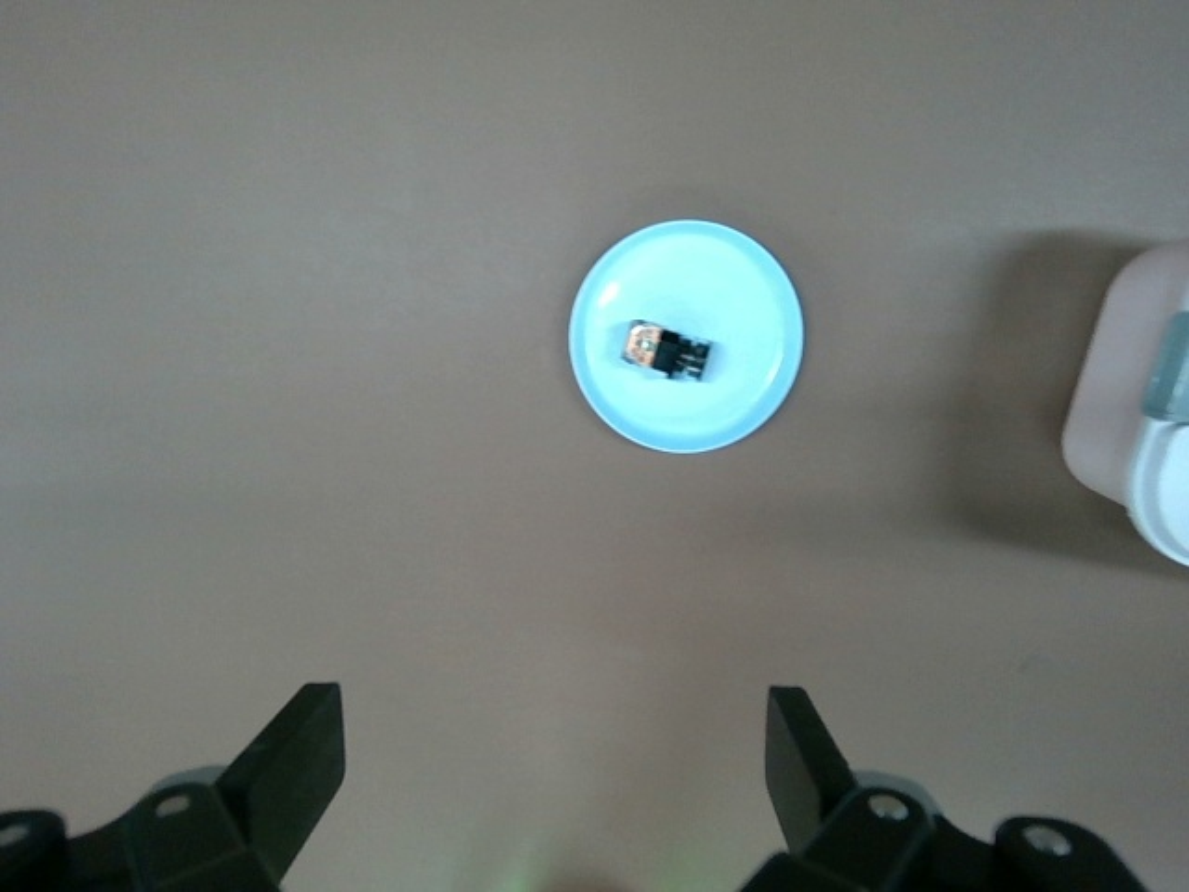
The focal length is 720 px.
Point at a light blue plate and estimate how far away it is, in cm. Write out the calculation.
Position in the image: (692, 277)
Endpoints: (569, 337), (803, 337)
Span in pixels = 803 - 569 = 234 px
Physical span ~ 18.9 cm
Depth = focal length * physical span / span in pixels = 720 * 18.9 / 234 = 58.2 cm
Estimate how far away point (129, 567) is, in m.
0.681
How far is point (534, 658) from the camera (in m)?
0.664
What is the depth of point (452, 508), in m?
0.643
